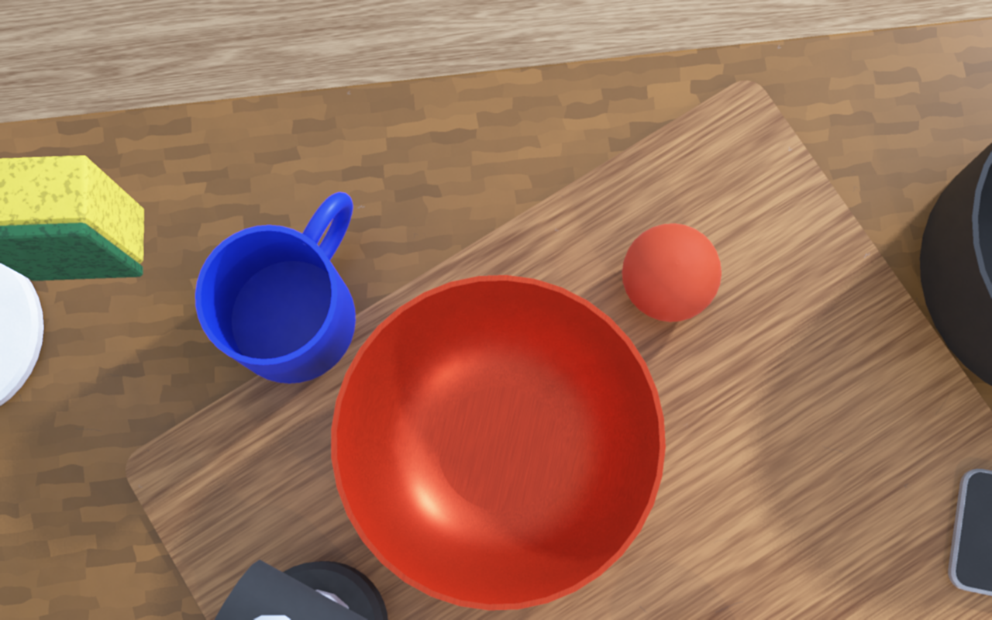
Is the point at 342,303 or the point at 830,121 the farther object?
the point at 830,121

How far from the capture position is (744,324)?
0.745 meters

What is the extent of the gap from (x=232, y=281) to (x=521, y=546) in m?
0.226

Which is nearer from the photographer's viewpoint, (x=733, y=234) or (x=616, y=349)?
(x=616, y=349)

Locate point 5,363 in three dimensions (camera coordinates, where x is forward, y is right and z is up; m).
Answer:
(0.735, -0.288, -0.032)

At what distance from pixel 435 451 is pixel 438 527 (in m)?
0.045

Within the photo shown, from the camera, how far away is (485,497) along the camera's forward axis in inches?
28.53

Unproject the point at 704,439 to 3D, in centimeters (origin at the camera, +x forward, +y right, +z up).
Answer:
(73.3, 12.2, -7.6)

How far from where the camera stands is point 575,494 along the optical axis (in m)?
0.719

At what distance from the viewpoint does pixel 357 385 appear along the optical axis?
2.252 ft

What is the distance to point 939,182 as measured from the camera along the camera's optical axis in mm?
762

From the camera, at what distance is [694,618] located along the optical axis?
0.714 meters

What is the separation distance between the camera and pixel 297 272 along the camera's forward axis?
0.751 m

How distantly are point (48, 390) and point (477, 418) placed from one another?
25.7 centimetres

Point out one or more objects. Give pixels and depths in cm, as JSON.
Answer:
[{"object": "sponge", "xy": [67, 221], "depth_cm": 54.2}, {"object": "ball", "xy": [671, 272], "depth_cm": 69.4}]

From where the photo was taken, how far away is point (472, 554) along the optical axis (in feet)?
2.308

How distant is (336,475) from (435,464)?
8.2 cm

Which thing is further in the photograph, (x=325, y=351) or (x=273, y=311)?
(x=273, y=311)
